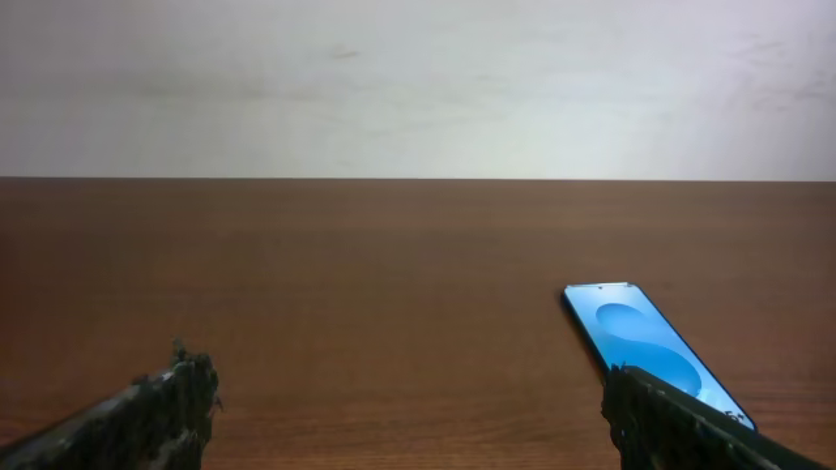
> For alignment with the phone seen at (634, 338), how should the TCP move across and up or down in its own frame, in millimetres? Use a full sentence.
In the end effector's frame, pointing the fingers straight at the phone seen at (634, 338) calls for a shift of 173 millimetres to the right and 152 millimetres down.
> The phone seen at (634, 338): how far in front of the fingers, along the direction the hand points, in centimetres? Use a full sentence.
The axial distance from the jaws to the phone seen at (634, 338) is 19.8 centimetres.
